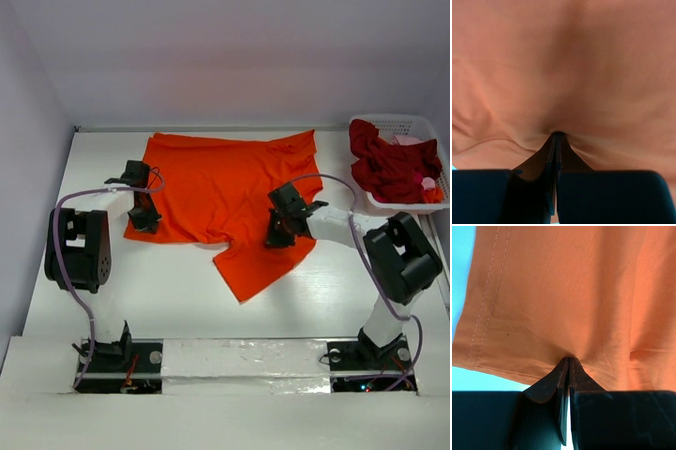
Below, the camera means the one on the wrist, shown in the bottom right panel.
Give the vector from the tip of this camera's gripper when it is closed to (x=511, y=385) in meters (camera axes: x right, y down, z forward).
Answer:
(-0.050, 0.023, 0.010)

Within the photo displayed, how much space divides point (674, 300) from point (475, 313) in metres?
0.134

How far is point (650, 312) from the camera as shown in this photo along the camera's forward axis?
129 mm

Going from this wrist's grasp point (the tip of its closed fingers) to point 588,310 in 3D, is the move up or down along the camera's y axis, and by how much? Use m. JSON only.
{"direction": "up", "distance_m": 0.037}

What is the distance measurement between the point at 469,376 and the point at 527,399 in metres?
0.134

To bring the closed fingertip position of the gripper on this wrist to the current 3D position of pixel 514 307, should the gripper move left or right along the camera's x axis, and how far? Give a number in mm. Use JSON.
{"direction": "left", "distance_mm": 36}

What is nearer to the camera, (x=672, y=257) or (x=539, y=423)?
(x=539, y=423)

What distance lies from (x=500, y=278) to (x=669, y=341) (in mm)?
126

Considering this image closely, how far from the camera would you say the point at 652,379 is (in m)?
0.153

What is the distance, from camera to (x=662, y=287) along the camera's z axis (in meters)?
0.120

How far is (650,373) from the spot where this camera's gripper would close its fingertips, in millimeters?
70

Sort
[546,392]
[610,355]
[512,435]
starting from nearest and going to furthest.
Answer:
1. [512,435]
2. [546,392]
3. [610,355]

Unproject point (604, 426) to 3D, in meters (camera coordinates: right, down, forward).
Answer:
(0.007, 0.015, 0.029)

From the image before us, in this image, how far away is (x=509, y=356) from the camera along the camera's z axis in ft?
0.461

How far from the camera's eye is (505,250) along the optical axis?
10.5 cm

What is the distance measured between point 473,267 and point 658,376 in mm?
158

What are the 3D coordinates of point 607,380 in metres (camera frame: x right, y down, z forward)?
(0.036, 0.035, 0.148)

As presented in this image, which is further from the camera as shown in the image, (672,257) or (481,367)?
(481,367)

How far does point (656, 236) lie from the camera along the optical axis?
0.104 metres

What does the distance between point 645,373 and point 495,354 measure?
122 millimetres

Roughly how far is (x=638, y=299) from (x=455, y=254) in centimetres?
11.4

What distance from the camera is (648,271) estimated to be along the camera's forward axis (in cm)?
11.5

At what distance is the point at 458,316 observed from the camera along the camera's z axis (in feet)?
0.409

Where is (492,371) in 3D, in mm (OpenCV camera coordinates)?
(-55, 25, 144)

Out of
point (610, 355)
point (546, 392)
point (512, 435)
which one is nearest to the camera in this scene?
point (512, 435)

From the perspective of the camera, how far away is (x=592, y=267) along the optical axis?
0.364 ft
